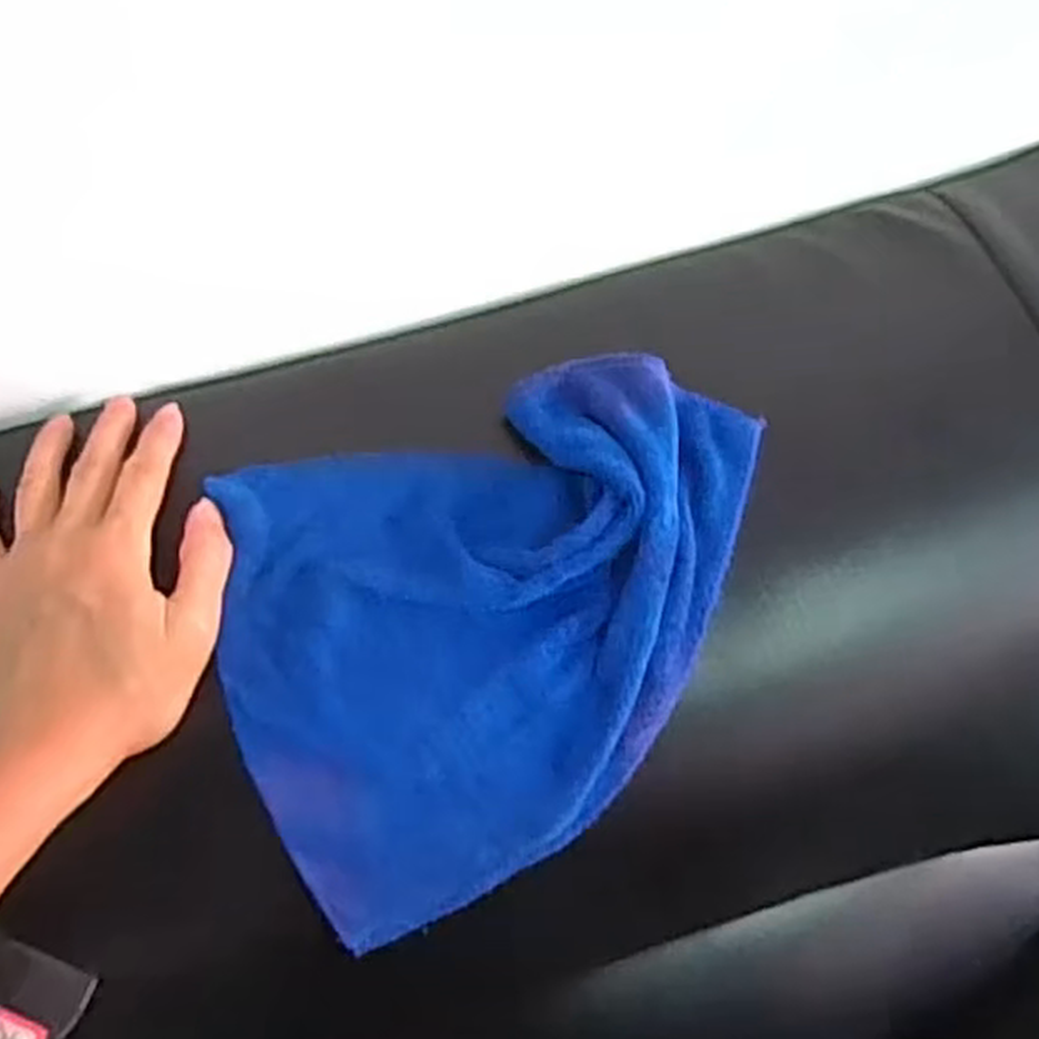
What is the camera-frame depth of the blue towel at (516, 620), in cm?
40.4
